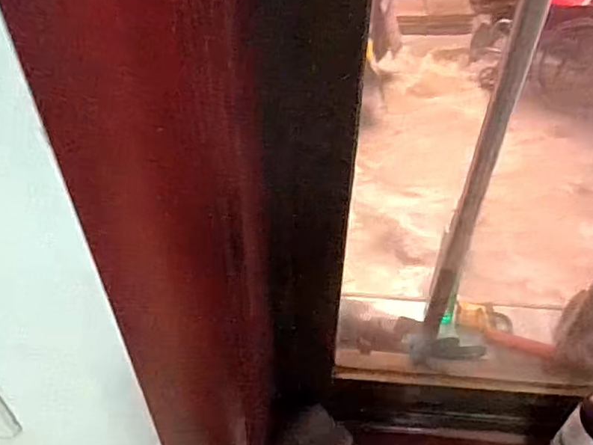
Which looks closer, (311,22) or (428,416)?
(311,22)

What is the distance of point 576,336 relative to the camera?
1.782 ft

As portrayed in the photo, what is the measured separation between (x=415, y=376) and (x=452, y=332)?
0.13 metres

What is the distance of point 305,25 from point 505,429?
0.47 metres

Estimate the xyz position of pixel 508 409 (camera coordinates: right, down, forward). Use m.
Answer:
(0.213, 0.188, 0.549)

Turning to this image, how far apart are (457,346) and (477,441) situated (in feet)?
0.35

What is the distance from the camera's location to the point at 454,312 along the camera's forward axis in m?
0.67

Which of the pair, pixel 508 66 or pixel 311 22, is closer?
pixel 311 22

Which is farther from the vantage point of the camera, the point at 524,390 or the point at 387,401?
the point at 387,401

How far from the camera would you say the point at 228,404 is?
460 mm

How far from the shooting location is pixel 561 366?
0.55 m

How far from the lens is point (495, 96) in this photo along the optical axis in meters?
0.39

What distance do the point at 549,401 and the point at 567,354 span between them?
0.199 ft

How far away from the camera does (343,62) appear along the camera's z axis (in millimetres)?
302

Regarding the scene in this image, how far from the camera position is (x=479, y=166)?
0.42 meters

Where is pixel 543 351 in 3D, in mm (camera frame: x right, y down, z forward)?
(263, 137, 581)

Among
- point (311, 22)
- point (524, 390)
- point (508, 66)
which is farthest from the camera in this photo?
point (524, 390)

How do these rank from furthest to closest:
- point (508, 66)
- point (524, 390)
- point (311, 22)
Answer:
point (524, 390) > point (508, 66) > point (311, 22)

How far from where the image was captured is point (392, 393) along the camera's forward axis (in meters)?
0.64

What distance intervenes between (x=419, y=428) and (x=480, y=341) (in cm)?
12.3

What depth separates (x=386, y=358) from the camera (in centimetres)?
63.7

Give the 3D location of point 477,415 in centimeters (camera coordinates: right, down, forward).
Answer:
(19.1, 20.3, 57.7)

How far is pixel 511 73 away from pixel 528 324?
3.771ft
